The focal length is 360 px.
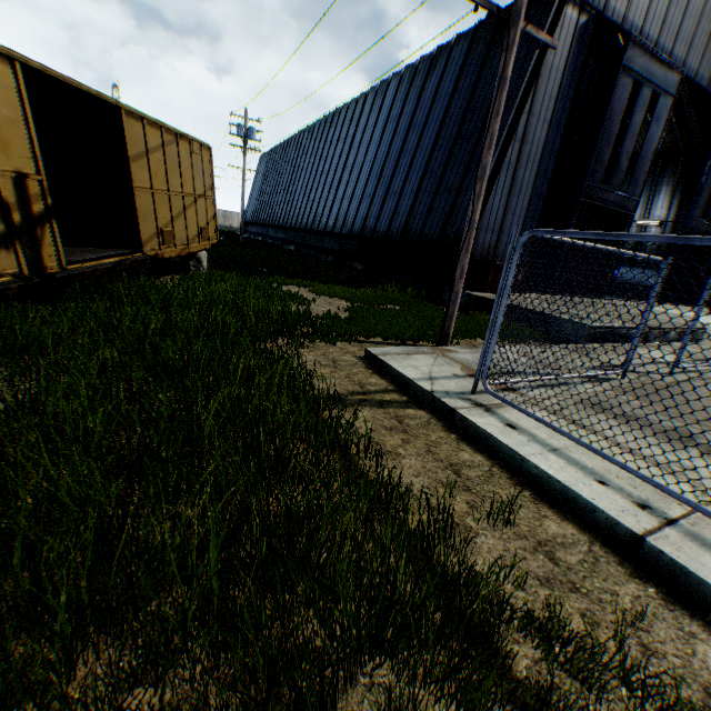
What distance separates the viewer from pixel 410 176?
1786 cm

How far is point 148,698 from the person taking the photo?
153 centimetres

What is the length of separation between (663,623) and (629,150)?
2123 centimetres

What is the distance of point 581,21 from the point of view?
43.7ft

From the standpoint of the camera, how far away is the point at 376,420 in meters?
4.19

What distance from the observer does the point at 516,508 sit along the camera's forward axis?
3.04 metres

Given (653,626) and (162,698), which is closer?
(162,698)

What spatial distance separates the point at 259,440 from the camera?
2.99 m

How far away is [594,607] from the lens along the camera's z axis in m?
2.24

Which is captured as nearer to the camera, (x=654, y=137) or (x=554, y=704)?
(x=554, y=704)

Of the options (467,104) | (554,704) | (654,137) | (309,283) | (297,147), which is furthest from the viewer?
(297,147)

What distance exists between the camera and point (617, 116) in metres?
15.5

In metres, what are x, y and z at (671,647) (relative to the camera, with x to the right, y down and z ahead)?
(1.83, 1.69, 2.06)

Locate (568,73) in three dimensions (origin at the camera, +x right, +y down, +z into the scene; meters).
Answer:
(8.28, -10.96, 13.84)

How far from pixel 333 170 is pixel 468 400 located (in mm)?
26523

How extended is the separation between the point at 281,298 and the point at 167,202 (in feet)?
13.5

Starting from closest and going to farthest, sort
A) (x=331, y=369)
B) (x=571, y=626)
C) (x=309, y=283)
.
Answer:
1. (x=571, y=626)
2. (x=331, y=369)
3. (x=309, y=283)

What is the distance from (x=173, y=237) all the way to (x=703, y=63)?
25.3 m

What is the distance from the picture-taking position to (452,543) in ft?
8.16

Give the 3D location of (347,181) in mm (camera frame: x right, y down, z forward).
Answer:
(-562, -11738, 24000)

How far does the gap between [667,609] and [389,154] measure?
72.1 ft

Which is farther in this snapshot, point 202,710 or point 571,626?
point 571,626

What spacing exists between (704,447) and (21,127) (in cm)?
1052
